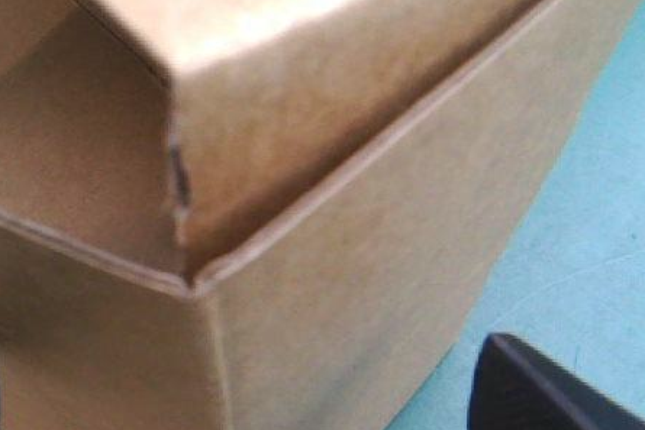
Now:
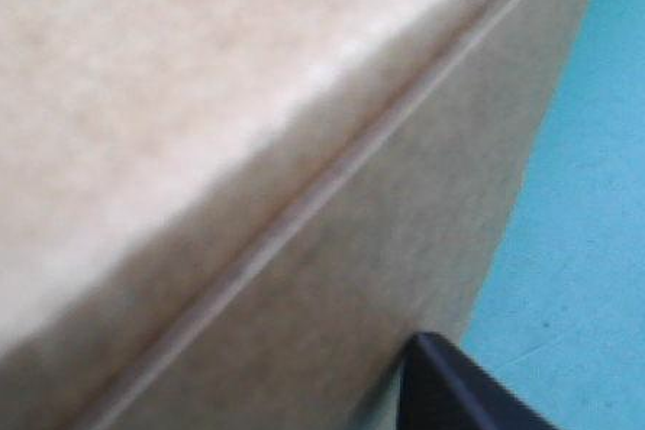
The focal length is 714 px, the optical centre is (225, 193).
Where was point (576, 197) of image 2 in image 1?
out of view
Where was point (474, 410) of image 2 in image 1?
on the gripper
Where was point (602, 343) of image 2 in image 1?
out of view
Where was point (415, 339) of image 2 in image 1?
on the gripper
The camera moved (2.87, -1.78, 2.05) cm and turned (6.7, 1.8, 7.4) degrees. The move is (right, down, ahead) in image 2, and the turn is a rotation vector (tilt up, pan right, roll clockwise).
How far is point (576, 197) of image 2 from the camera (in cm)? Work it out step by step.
In image 1: out of view, so can't triangulate
Estimated depth ≈ 28.0 cm
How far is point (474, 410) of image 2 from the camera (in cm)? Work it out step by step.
In image 1: it moves with the camera, so can't triangulate
Estimated depth ≈ 9.2 cm
